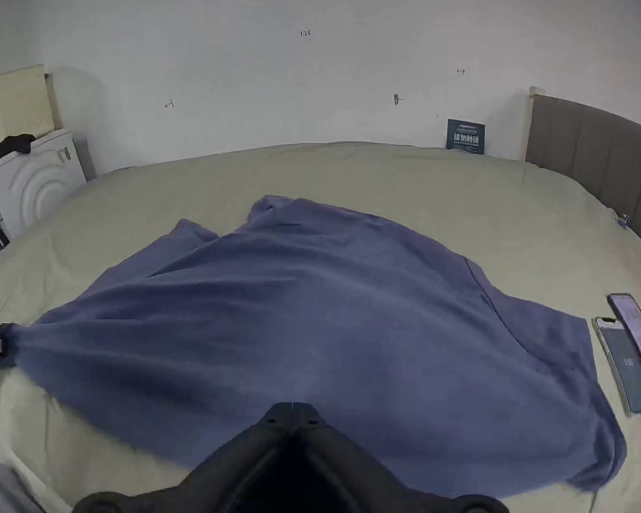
> With the spot at (190, 400) as zero, what's the depth of the spot at (263, 186)? Answer in millimetres. Use a full sentence.
The depth gap between the spot at (190, 400) and the farther spot at (263, 186) is 416 mm.
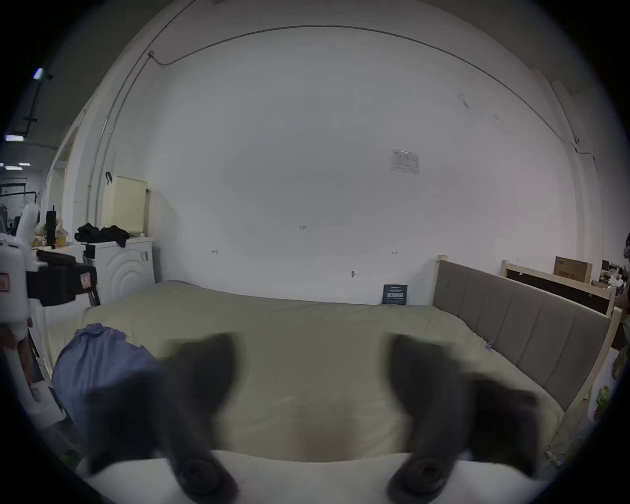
> With the spot at (383, 383) as zero, what's the depth of the spot at (363, 158)? Answer in millimetres. Use a full sentence.
The depth gap between the spot at (383, 383) and the farther spot at (363, 158) is 664 mm.
